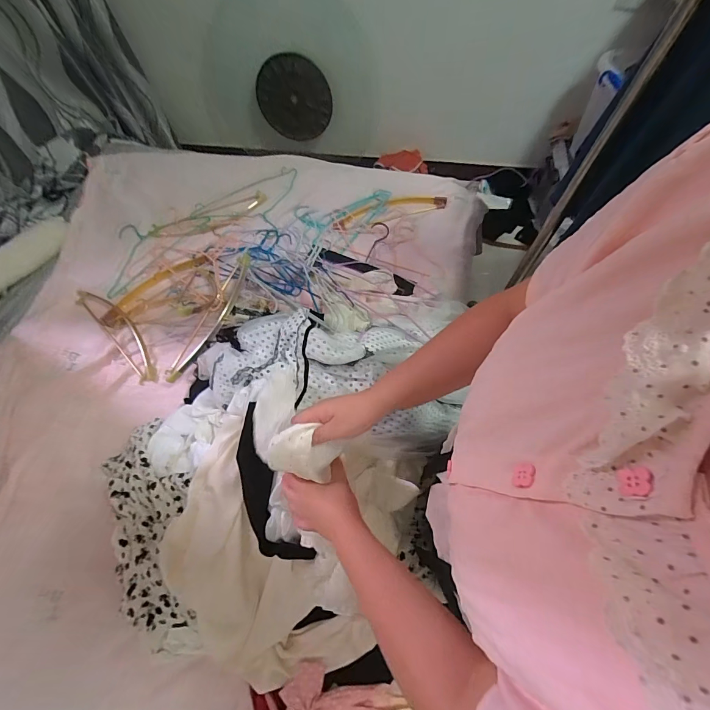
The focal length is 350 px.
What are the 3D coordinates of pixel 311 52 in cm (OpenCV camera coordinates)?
(-17.3, -119.9, 140.4)

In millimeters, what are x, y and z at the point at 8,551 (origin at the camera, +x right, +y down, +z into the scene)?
(-757, 429, 775)

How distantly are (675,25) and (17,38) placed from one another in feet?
5.167

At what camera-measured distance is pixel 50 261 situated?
1041 mm

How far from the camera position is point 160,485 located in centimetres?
72.4

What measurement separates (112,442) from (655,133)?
4.199ft

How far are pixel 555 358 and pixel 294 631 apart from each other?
2.403 ft

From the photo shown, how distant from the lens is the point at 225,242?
1.081 meters

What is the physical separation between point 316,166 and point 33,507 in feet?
3.920

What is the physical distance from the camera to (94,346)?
965 millimetres

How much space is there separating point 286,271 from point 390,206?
0.392 meters

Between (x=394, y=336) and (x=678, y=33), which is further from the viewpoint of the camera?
(x=394, y=336)

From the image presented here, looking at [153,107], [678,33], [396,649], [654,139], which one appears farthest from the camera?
[153,107]

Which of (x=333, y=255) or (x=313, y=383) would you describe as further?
(x=333, y=255)

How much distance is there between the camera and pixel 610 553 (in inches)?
6.58

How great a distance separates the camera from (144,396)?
36.33 inches

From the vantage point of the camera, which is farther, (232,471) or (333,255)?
(333,255)

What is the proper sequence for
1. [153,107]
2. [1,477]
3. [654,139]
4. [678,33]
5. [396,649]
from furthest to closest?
[153,107] > [1,477] > [654,139] > [678,33] > [396,649]

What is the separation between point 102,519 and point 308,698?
599 millimetres

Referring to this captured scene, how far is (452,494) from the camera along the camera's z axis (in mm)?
283

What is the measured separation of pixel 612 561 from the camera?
0.163 m

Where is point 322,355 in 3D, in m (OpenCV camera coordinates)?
(-0.060, 0.002, 0.654)

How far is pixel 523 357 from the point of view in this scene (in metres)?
0.262
